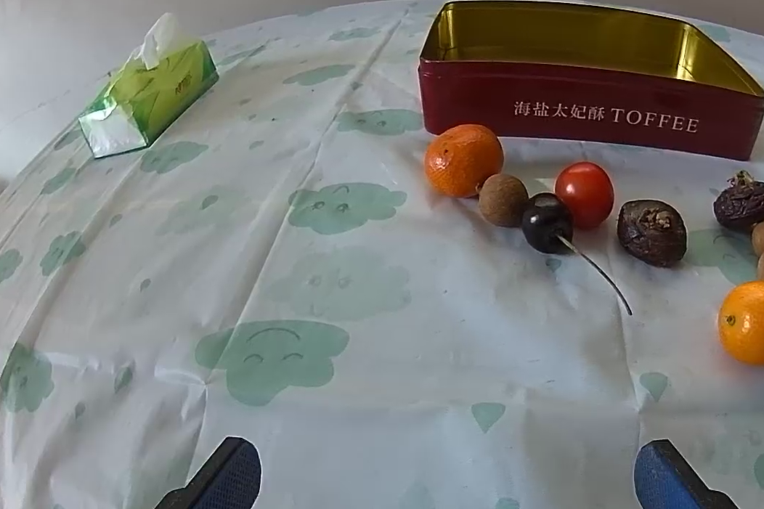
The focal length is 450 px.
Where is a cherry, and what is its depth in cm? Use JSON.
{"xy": [546, 223], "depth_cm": 18.9}
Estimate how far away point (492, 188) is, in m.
0.20
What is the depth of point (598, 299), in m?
0.18
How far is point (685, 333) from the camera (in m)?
0.17
